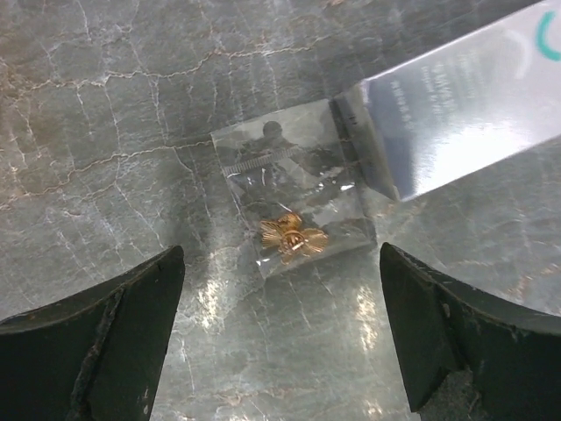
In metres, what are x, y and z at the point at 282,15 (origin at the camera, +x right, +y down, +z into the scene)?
(-0.001, -0.079, 0.138)

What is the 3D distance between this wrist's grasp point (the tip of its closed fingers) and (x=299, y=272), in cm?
1.8

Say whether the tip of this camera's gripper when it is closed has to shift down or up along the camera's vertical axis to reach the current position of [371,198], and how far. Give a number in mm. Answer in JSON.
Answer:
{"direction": "up", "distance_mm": 25}

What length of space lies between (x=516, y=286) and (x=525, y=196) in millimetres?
45

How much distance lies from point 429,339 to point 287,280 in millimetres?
75

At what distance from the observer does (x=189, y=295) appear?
16.2cm

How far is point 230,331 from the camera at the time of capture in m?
0.17

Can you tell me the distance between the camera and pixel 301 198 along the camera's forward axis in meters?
0.15

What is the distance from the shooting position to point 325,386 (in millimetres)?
176

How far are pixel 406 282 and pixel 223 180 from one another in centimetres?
8.6

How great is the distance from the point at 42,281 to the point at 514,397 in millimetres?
182

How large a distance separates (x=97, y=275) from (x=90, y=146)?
0.06 meters

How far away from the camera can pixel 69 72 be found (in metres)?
0.14

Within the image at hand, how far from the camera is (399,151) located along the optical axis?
0.372 feet

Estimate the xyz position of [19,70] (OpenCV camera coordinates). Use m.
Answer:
(-0.108, -0.057, 0.138)

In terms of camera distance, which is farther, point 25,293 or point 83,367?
point 25,293

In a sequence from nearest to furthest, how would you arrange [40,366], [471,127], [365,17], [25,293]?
[40,366] < [471,127] < [365,17] < [25,293]

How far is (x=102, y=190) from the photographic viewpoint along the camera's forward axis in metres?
0.15

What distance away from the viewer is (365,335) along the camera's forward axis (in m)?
0.17

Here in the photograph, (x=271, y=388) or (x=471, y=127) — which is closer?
(x=471, y=127)

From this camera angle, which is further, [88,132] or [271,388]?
[271,388]

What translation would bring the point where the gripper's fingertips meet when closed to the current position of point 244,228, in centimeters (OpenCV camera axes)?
(-1.7, -1.2, 0.7)

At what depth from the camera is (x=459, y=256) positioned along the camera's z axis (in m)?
0.16

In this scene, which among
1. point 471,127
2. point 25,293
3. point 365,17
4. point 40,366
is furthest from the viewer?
point 25,293

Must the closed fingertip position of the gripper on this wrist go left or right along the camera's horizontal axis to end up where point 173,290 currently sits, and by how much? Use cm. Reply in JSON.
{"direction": "left", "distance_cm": 4.2}

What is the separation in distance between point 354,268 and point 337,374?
0.189 feet

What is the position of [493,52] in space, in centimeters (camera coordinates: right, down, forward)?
(6.6, -5.0, 10.8)
